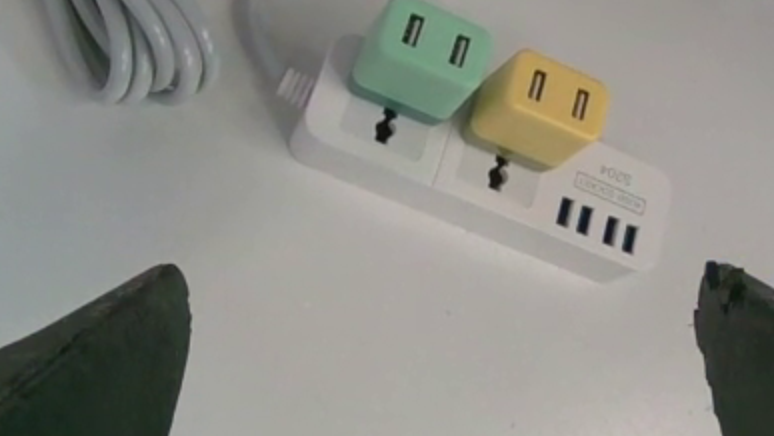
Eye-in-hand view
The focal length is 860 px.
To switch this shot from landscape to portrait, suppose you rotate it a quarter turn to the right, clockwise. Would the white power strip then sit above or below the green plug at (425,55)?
below

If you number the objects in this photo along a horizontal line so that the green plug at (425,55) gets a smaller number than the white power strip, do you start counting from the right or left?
left

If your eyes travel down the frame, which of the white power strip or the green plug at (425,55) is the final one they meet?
the white power strip

